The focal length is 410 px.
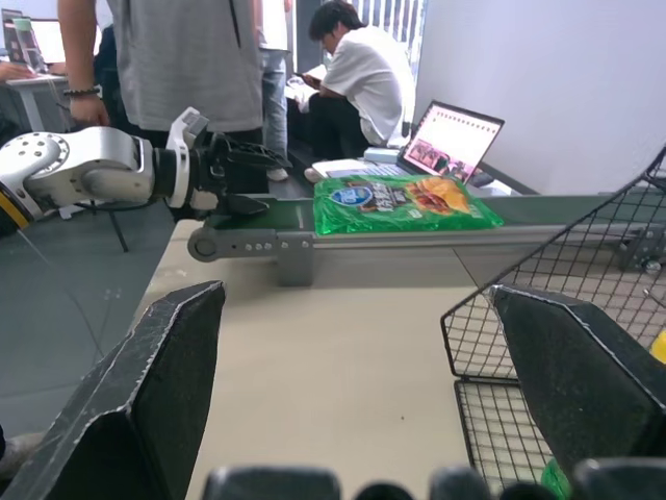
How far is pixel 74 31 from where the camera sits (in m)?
0.93

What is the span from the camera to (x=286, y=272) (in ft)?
1.61

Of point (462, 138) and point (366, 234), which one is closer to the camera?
point (366, 234)

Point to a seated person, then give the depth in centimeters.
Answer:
[354,72], 174.0 centimeters

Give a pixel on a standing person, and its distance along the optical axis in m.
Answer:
(187, 64), 0.970 m

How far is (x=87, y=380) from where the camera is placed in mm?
62

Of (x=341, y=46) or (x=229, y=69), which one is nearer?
(x=229, y=69)

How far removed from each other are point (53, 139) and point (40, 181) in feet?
0.15

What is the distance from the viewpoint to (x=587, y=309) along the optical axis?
0.08 metres

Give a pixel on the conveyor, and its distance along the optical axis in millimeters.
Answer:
(365, 245), 512 millimeters

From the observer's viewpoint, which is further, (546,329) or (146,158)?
(146,158)

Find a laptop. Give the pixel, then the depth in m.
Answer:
(454, 142), 1.076 m

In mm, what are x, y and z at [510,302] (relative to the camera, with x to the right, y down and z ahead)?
(43, 12, 96)

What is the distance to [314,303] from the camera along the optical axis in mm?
474

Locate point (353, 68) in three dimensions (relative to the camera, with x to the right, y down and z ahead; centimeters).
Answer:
(11.4, -77.3, 173.1)

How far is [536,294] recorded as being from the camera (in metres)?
0.09

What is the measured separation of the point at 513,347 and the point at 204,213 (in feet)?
1.38

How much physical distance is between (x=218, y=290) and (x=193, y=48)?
1037mm

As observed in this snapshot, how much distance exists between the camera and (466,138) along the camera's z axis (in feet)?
3.42

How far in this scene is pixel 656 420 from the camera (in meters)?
0.06

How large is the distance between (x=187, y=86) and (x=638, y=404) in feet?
3.56
